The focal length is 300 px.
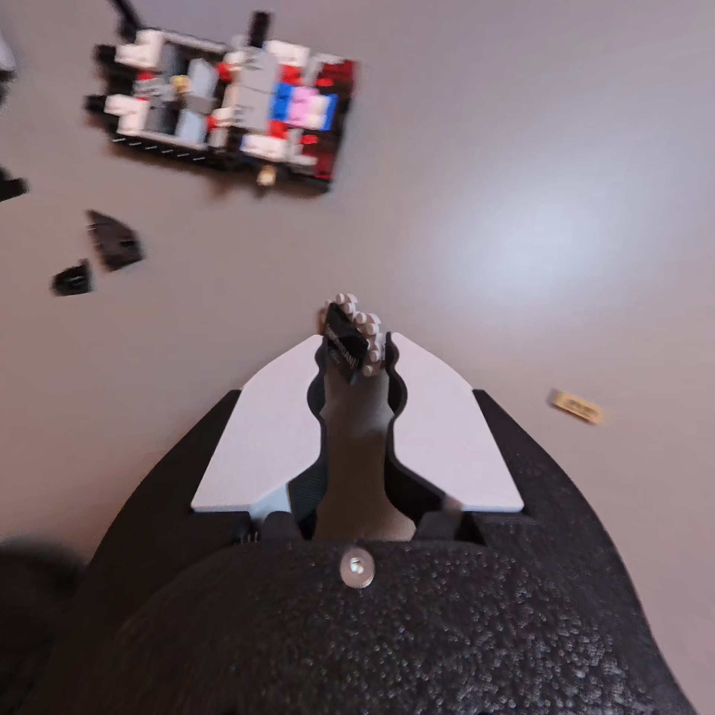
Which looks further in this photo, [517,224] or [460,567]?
[517,224]

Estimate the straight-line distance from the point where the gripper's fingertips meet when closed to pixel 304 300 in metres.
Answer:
0.036

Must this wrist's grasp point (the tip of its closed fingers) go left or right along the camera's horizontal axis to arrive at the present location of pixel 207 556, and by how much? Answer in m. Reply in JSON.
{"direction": "left", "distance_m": 0.027}

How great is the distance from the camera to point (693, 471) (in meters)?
0.152

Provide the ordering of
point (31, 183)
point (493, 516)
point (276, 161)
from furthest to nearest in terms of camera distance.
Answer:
point (31, 183), point (276, 161), point (493, 516)

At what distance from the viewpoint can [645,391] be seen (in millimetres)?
151

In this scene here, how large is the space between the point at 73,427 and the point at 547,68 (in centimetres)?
30.4

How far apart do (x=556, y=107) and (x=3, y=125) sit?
0.931 ft

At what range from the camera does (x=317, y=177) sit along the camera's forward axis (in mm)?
141

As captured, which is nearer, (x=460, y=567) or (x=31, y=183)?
(x=460, y=567)

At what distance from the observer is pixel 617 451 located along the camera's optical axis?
153mm

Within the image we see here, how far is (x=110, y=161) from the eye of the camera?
157 millimetres

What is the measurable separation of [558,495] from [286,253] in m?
0.147

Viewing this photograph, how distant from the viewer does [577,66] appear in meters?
0.146

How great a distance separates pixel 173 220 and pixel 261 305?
0.210ft

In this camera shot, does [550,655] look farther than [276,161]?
No

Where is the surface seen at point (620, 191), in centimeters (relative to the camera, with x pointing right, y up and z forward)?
(12.9, 8.2, 14.7)

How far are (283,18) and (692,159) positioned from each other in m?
0.213

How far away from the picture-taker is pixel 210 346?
158 millimetres

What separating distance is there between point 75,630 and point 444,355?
0.146 meters

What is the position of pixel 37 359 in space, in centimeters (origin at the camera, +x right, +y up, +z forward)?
(-17.2, -0.1, 16.1)

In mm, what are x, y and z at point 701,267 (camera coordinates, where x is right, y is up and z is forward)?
(169, 44, 147)

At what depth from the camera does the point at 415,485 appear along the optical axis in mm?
68

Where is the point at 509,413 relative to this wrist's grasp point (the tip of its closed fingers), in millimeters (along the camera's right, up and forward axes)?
(78, -37, 10)

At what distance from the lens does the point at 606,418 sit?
0.152 m

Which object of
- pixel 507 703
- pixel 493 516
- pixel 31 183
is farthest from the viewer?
pixel 31 183

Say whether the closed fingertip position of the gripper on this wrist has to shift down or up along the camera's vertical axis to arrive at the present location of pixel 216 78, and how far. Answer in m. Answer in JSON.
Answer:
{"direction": "up", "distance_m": 0.132}
